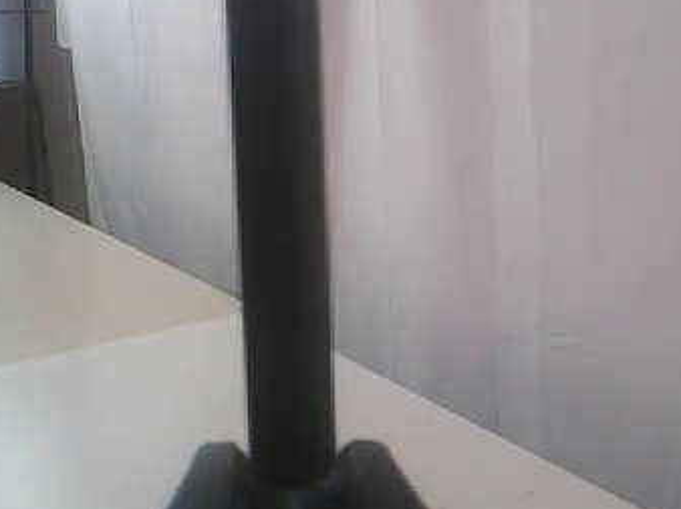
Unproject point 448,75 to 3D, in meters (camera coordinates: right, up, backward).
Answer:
(0.118, 0.197, -1.103)

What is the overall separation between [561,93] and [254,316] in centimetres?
89.5

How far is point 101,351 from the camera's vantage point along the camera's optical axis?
120.1cm

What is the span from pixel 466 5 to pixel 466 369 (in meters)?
0.406

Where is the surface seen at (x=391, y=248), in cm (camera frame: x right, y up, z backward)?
(6.4, 0.8, -125.7)

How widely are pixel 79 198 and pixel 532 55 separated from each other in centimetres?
185.5

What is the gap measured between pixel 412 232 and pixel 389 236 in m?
0.053

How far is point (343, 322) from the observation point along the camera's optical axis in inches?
54.74

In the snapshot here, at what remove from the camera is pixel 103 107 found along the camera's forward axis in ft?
7.506

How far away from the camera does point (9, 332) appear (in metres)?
1.294

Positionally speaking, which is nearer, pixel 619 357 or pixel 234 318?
pixel 619 357

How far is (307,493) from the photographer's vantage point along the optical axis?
10.3cm

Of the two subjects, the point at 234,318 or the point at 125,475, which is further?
the point at 234,318

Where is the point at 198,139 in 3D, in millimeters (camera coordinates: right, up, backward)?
(-258, 209, -1787)

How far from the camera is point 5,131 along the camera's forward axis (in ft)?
10.149

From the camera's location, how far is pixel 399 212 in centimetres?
122.7

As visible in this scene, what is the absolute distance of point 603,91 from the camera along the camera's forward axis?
0.908 m

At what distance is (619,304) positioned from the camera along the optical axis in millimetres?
933

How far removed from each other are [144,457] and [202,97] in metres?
0.963

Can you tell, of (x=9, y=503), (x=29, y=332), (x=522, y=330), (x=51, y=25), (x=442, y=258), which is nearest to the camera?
(x=9, y=503)

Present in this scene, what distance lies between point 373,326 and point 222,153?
519 mm

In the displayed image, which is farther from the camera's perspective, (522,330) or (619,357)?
(522,330)

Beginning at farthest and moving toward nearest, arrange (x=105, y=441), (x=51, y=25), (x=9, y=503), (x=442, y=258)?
1. (x=51, y=25)
2. (x=442, y=258)
3. (x=105, y=441)
4. (x=9, y=503)
